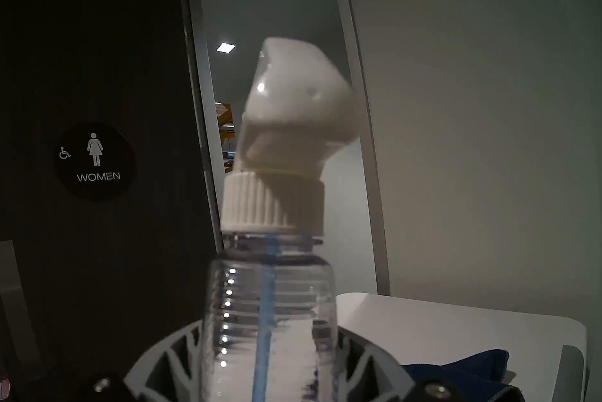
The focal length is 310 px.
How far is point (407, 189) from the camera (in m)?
0.68
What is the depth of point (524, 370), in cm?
32.4
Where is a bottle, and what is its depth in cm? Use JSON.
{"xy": [273, 365], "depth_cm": 8.9}
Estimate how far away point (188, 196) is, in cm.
137.0
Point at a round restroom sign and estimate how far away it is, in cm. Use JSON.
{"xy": [94, 159], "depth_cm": 111.1}
